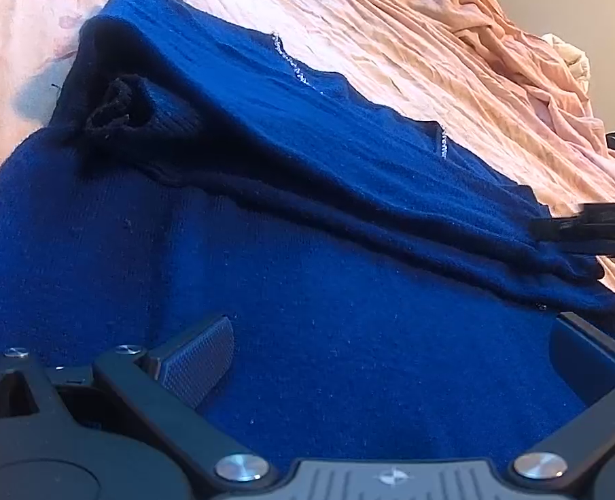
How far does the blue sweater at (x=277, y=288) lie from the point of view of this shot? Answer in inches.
7.1 in

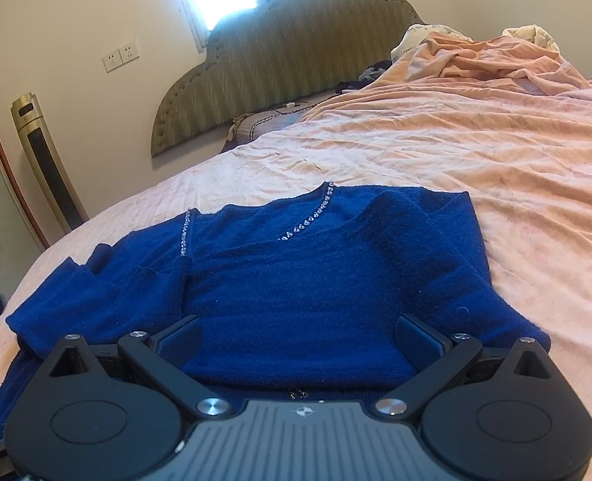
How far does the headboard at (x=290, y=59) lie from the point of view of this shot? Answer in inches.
51.9 in

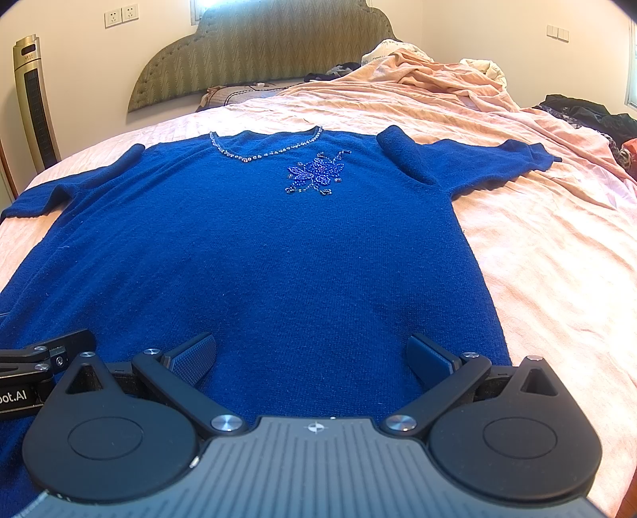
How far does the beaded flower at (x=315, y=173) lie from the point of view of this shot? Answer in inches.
11.6 in

